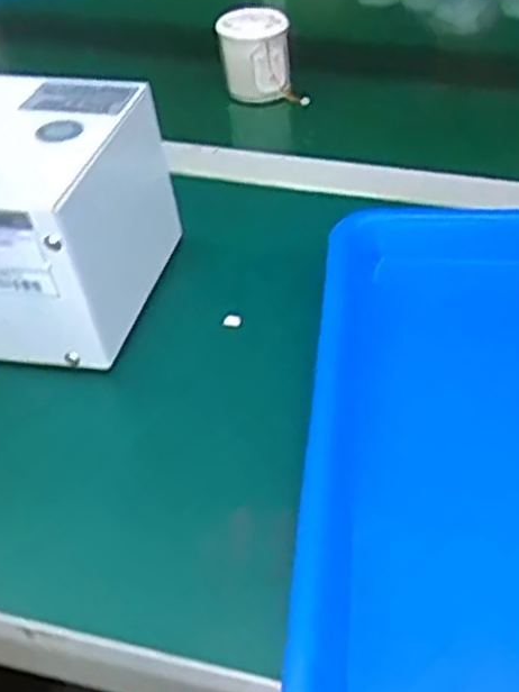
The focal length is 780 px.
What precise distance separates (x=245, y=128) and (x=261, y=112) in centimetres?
2.2

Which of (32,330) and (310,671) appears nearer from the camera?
(310,671)

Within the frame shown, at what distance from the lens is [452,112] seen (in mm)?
727

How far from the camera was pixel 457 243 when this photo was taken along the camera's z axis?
476 millimetres

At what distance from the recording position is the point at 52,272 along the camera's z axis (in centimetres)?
40.3

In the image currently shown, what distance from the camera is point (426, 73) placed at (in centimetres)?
72.9

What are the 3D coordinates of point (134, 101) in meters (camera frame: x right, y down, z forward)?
(-0.064, -0.130, 0.448)

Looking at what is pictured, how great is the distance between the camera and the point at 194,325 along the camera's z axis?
0.471m

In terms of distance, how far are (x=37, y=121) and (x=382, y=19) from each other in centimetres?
75.2

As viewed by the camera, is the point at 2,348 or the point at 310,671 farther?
the point at 2,348

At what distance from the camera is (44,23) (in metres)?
1.117

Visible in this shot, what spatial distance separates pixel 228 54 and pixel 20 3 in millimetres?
552

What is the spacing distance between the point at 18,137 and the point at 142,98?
7.0cm

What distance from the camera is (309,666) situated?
11.00 inches

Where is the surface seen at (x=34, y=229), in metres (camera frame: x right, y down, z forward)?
(-0.101, -0.052, 0.386)

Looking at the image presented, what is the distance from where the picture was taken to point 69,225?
1.263 feet

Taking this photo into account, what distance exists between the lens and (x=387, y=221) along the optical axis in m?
0.480

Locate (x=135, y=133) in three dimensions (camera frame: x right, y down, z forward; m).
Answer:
(-0.064, -0.114, 0.450)

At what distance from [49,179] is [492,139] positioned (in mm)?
443

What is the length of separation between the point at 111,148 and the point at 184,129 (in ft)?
2.413
